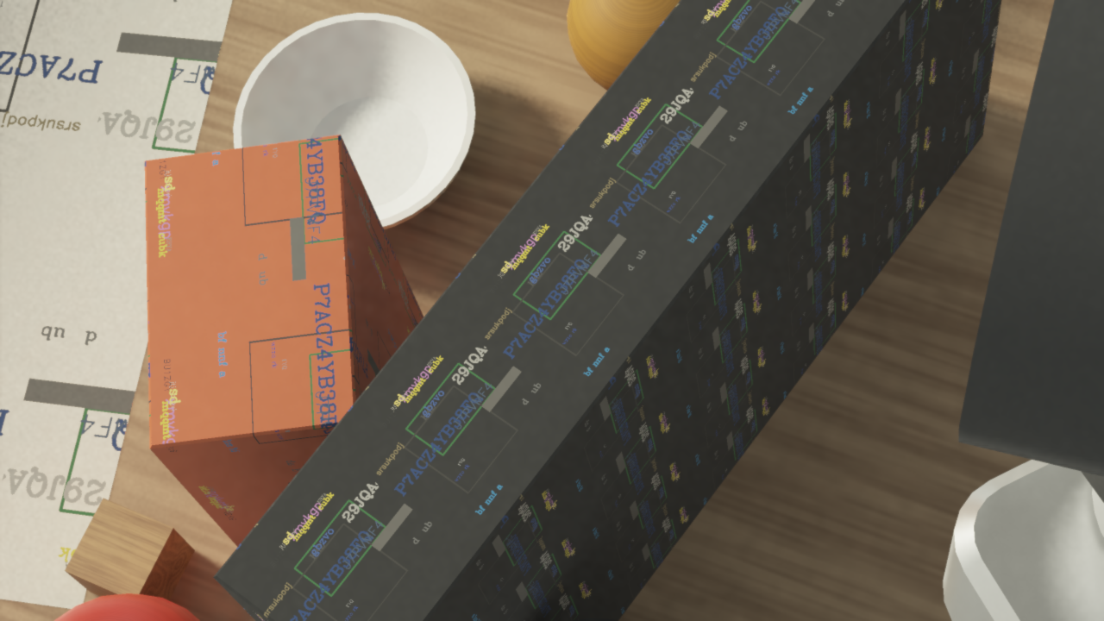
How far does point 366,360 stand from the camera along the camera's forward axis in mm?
690

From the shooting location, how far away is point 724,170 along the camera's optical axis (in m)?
0.648

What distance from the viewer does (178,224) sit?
2.262 ft

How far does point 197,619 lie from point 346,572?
0.176m

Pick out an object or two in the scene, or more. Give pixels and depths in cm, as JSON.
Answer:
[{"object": "block", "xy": [128, 555], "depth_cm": 79.9}, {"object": "box", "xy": [262, 315], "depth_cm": 67.5}]

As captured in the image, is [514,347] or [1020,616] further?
[514,347]

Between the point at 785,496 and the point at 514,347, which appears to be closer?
the point at 514,347

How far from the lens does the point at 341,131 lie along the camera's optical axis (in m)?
0.883

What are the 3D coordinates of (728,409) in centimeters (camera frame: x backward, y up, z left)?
(-75.9, -3.4, -6.0)

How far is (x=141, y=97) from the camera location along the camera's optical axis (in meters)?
0.904

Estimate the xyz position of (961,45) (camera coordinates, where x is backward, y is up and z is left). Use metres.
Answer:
(-0.746, 0.089, -0.138)

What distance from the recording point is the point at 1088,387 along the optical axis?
340 millimetres

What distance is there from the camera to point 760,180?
2.118ft

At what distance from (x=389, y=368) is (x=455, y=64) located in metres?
0.247

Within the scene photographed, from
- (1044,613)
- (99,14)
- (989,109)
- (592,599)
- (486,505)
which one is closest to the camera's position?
(1044,613)

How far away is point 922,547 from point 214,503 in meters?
0.256

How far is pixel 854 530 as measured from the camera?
0.802 metres

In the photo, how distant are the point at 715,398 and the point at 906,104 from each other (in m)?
0.115
